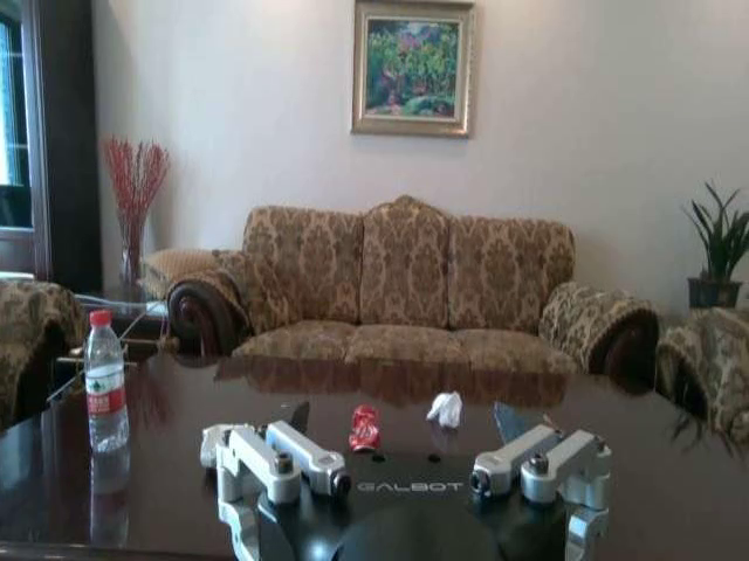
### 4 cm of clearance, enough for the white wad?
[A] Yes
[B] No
B

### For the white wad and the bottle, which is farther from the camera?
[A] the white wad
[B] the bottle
A

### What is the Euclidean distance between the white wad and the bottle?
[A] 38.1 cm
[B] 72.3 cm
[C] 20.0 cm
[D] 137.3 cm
B

